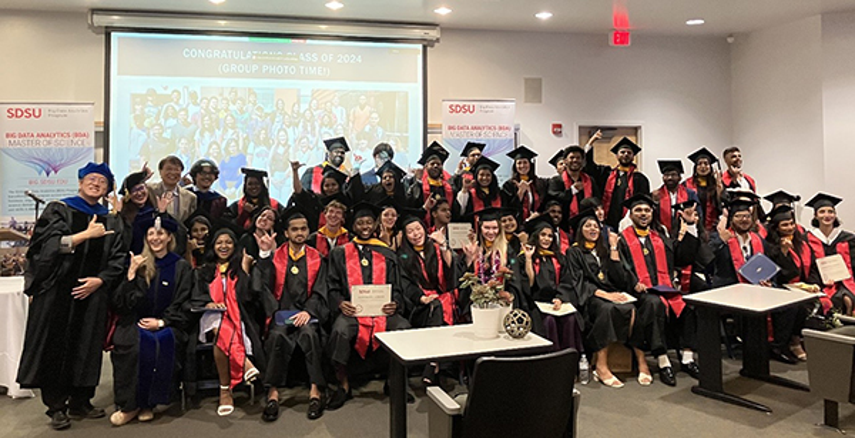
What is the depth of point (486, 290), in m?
2.946
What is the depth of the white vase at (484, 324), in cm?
293.9
